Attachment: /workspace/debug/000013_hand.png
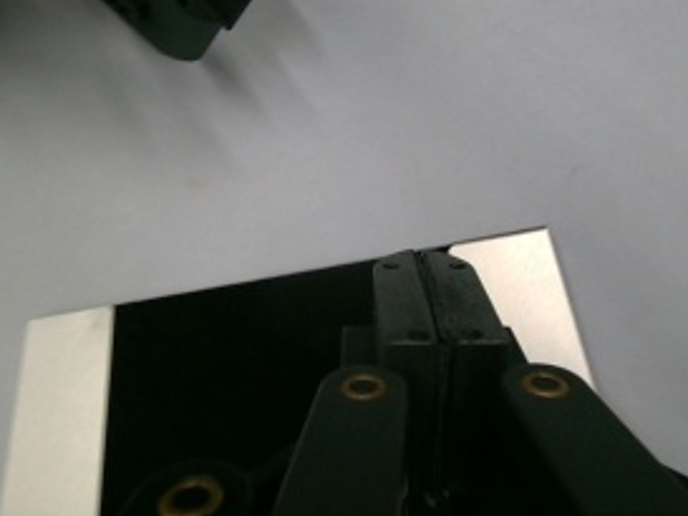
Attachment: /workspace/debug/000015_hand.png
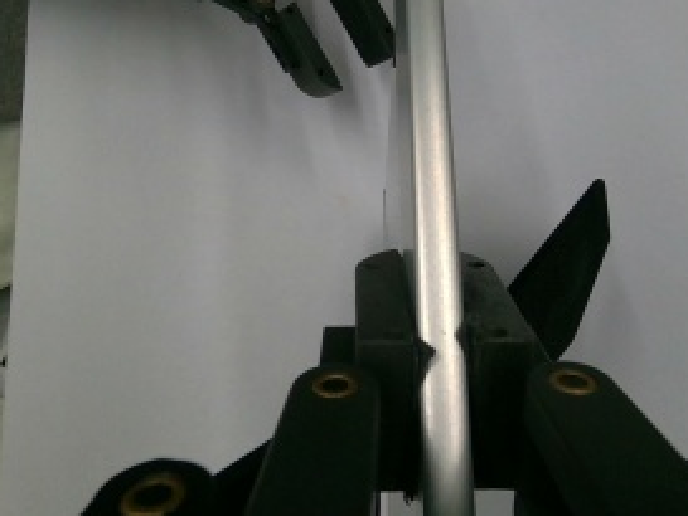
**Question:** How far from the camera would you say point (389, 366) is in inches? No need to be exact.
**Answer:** 3 inches.

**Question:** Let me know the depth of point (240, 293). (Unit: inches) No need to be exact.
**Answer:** 10 inches.

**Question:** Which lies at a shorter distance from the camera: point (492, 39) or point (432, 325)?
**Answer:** Point (432, 325).

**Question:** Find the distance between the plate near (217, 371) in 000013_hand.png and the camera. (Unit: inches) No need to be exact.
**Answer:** 6 inches.

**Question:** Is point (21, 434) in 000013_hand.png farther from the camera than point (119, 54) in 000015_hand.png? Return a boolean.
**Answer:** False

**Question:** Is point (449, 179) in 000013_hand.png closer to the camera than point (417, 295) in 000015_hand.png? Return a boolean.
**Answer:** False

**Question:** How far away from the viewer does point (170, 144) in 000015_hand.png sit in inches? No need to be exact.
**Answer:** 11 inches.

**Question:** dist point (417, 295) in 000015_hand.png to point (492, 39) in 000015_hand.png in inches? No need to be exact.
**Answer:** 10 inches.

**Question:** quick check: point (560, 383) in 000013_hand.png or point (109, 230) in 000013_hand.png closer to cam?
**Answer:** Point (560, 383) in 000013_hand.png.

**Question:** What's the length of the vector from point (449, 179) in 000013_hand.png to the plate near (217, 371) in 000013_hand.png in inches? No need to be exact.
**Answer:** 4 inches.

